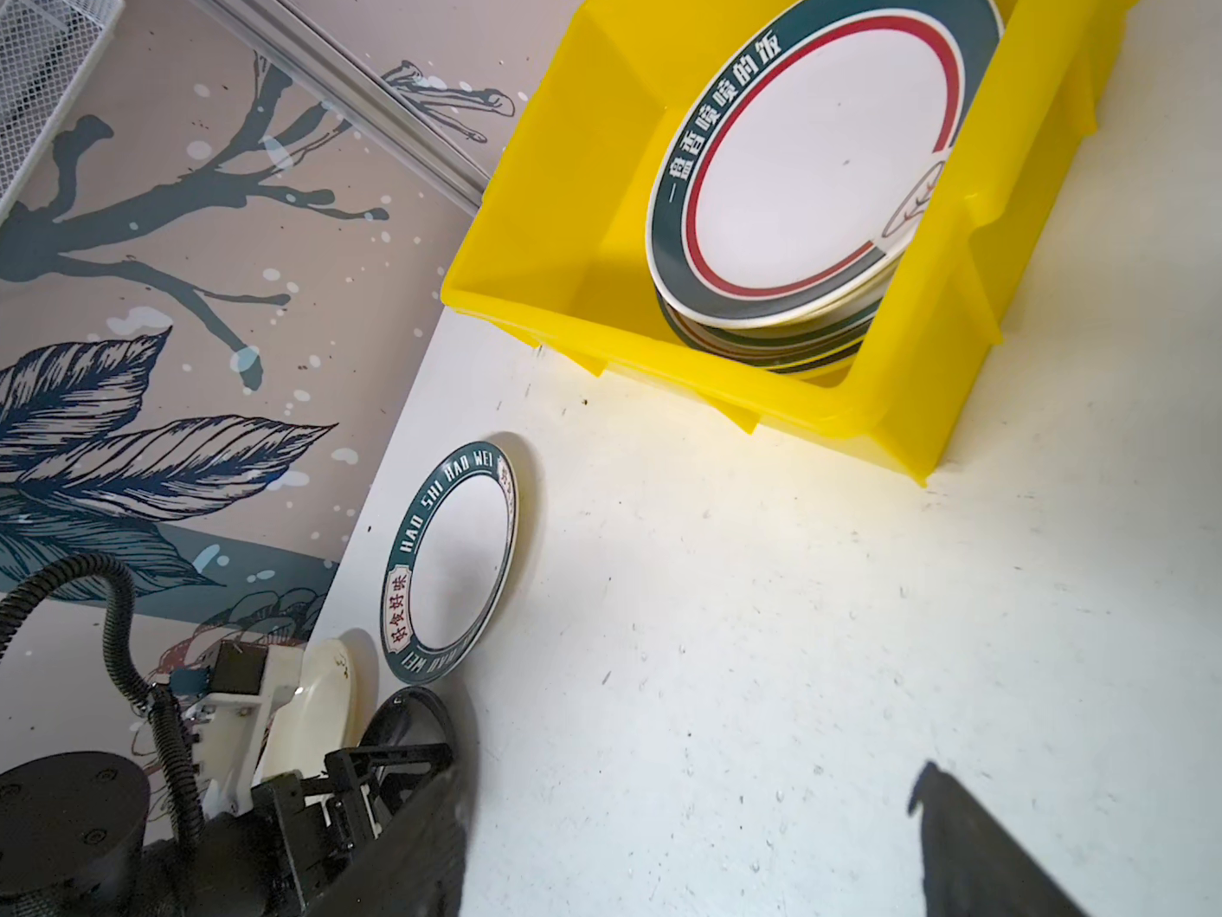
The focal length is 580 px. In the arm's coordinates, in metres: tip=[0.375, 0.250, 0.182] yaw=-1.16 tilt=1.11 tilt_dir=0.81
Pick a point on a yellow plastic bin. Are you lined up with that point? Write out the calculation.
Yellow plastic bin: pixel (549, 273)
Where the gripper would land if lowered vertically: (974, 801)
Offset right in the picture ≈ -0.228 m
Offset up in the picture ≈ 0.350 m
Picture right, in the arm's axes = (cos(yaw), sin(yaw)) = (cos(-1.16), sin(-1.16)) = (0.399, -0.917)
Picture up, in the arm's axes = (-sin(yaw), cos(yaw)) = (0.917, 0.399)
Move = offset right × picture right + offset up × picture up = -0.228 × (0.399, -0.917) + 0.350 × (0.917, 0.399) = (0.230, 0.349) m
Goal = tip + move = (0.375, 0.250) + (0.230, 0.349) = (0.605, 0.599) m
Distance to move = √(0.230² + 0.349²) = 0.418 m
Lined up (within 0.02 m)? 0.418 ≥ 0.02, so no
